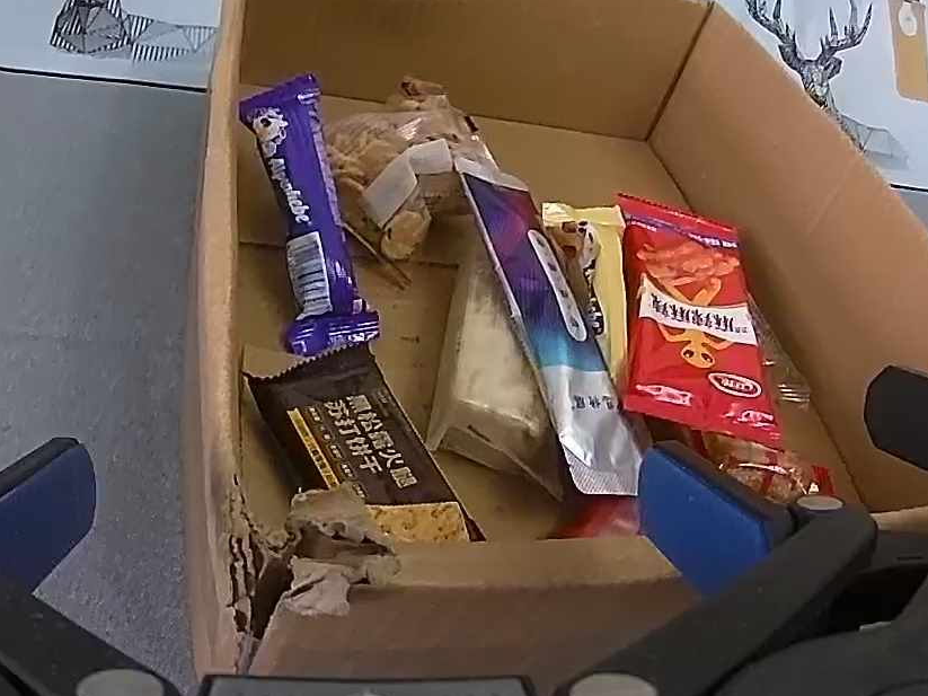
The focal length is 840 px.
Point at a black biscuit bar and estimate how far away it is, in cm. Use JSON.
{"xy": [356, 452], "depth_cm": 26.8}
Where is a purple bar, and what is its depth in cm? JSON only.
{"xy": [308, 216], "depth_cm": 33.2}
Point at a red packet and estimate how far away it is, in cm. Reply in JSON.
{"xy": [691, 328], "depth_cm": 32.5}
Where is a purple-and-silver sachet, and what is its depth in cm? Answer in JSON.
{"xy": [548, 334], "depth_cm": 30.6}
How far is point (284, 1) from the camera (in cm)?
43.2
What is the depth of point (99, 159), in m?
0.429
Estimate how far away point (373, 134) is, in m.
0.367
